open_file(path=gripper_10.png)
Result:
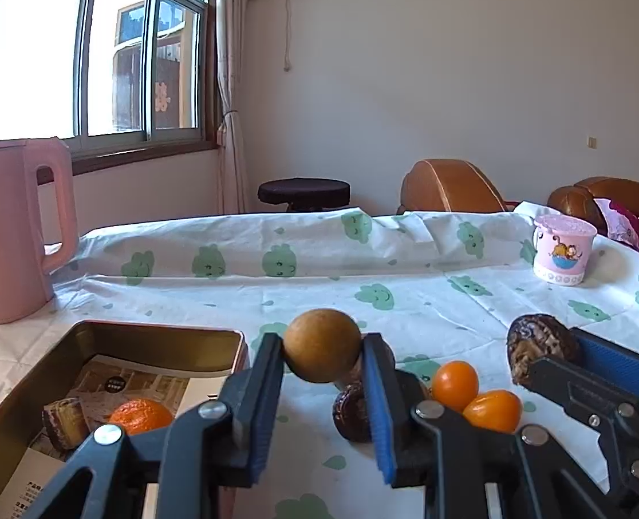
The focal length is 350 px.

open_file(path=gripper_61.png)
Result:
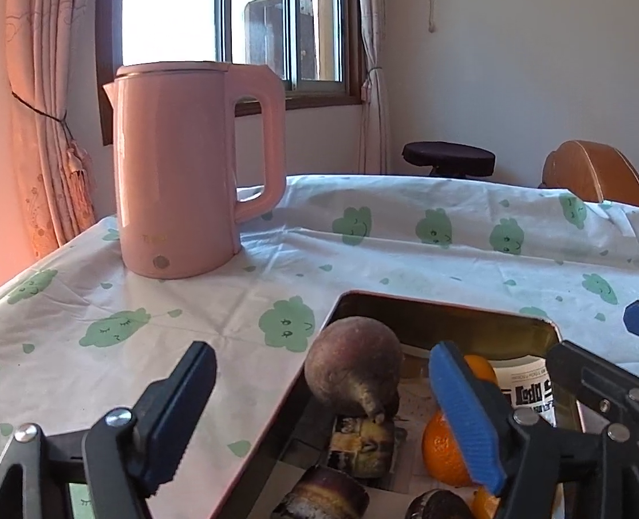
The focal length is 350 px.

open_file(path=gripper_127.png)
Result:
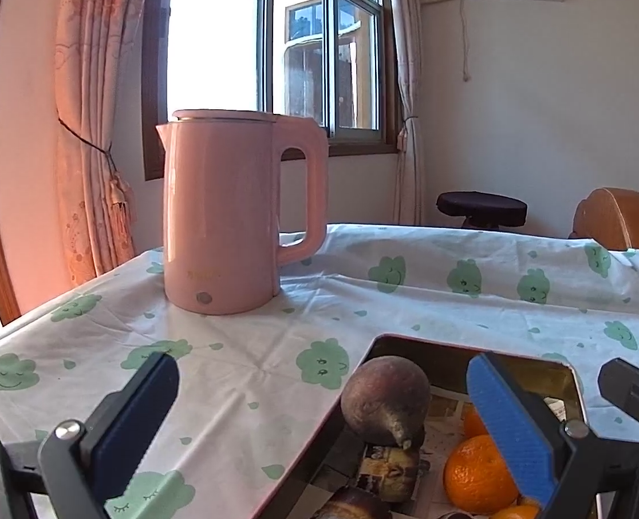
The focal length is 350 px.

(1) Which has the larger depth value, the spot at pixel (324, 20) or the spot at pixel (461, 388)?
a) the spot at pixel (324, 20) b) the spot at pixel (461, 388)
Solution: a)
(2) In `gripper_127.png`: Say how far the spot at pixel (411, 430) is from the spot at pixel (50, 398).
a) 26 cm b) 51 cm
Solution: a)
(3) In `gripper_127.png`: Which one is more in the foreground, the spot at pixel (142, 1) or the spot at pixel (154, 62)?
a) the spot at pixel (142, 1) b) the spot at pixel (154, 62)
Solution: a)
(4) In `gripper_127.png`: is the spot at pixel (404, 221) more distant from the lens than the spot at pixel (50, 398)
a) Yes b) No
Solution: a)
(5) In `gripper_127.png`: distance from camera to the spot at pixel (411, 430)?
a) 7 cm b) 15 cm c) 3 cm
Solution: b)
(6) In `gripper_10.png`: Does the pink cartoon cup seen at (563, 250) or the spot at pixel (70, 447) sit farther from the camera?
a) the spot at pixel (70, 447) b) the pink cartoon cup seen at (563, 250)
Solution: b)
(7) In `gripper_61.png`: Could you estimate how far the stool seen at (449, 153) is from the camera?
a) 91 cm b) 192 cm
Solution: b)
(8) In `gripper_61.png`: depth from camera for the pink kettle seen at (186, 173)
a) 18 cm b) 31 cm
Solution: b)
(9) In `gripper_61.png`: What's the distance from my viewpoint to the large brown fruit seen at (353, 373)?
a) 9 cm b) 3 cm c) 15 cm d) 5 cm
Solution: c)
